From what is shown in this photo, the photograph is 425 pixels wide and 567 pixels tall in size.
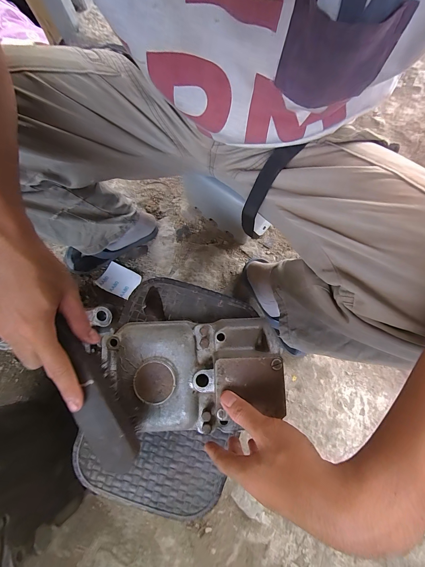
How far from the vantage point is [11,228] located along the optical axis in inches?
8.30

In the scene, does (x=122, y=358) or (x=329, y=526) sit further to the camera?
(x=122, y=358)

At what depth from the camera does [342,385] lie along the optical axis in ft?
1.980

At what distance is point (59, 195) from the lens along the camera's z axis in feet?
1.269

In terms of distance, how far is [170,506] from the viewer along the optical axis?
30.8cm

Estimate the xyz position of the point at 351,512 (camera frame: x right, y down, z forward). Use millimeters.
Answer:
(81, 133, 147)

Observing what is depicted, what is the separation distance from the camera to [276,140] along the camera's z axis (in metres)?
0.305

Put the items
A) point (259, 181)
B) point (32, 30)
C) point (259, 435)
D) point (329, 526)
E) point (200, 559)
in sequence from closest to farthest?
point (329, 526) < point (259, 435) < point (259, 181) < point (200, 559) < point (32, 30)

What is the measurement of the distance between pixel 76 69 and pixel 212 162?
0.198m

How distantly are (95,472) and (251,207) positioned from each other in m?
0.404

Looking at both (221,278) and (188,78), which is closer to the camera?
(188,78)

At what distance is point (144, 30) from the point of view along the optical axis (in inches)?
8.69

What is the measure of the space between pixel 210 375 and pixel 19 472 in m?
0.363

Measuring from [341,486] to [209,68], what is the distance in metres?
0.364

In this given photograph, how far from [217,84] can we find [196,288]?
234 millimetres

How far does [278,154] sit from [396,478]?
0.335m

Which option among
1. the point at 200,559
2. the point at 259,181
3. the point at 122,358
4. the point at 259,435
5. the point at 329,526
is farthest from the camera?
the point at 200,559

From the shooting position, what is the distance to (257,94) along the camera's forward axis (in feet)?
0.901

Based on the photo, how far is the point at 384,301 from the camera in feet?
0.783

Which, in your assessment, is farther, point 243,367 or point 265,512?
point 265,512

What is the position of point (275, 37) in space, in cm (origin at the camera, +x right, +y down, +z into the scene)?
(5.2, -20.3, 21.1)

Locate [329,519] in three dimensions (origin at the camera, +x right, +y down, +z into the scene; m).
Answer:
(0.070, 0.141, 0.152)

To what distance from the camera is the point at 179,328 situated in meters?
0.324
